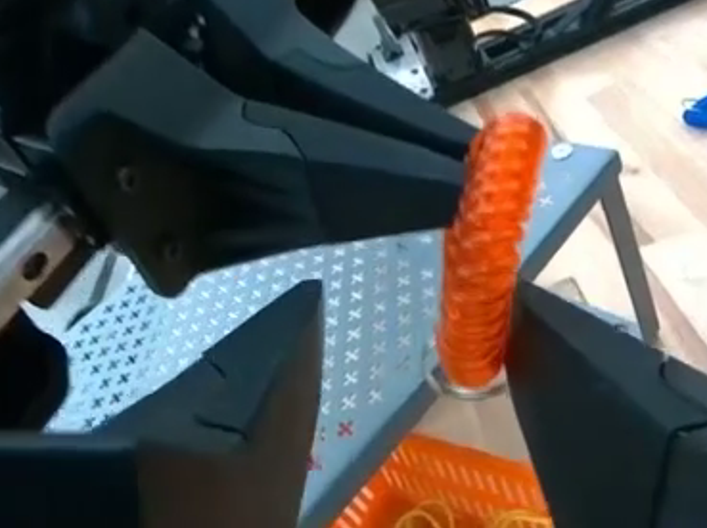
Question: Are the gripper fingertips closer than 50 centimetres to the orange bin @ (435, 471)?
A. No B. Yes
Answer: B

